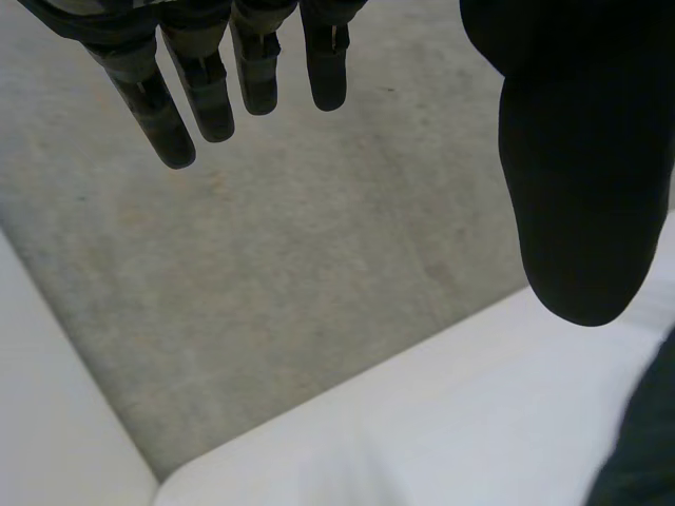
Q: Which of the surface at 514,431 and the surface at 162,373 is at the front, depth-wise?
A: the surface at 514,431
Q: Give the 3D distance separating the surface at 146,173 and the surface at 377,89.
A: 0.393 m
Q: ok so the surface at 545,380 and the surface at 301,425, which one is further away from the camera in this shot
A: the surface at 301,425
Q: quick q: the surface at 146,173 under 0.8 m from the cam? Write 1 for yes and 0 for no.
A: 1
Q: What's the camera depth reading for the surface at 304,391?
A: 0.728 m
Q: Tell me how far it is between the surface at 304,391 and the surface at 301,425.
A: 0.071 m
